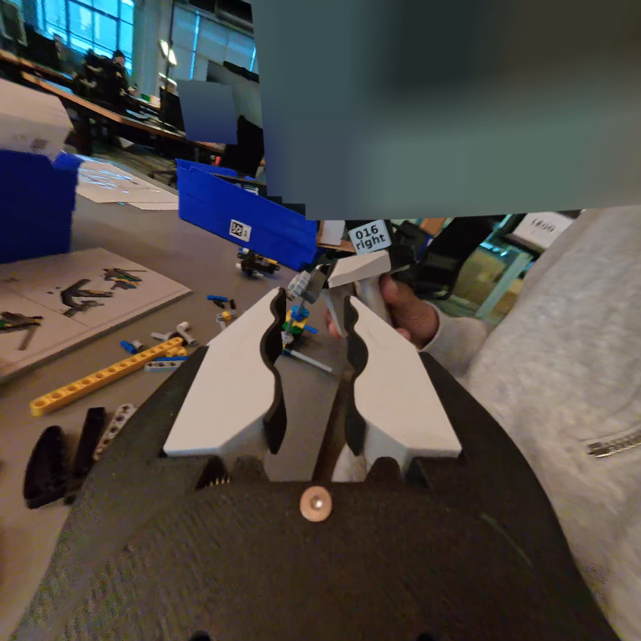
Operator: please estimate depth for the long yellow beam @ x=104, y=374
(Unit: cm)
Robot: about 18.8cm
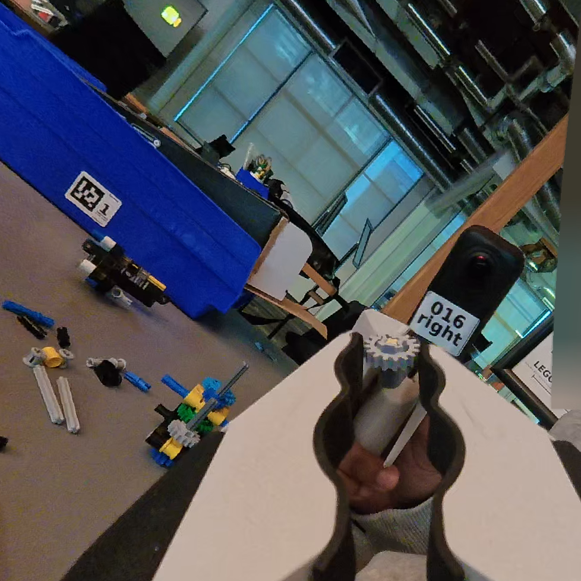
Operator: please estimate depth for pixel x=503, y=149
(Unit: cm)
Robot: about 425.7cm
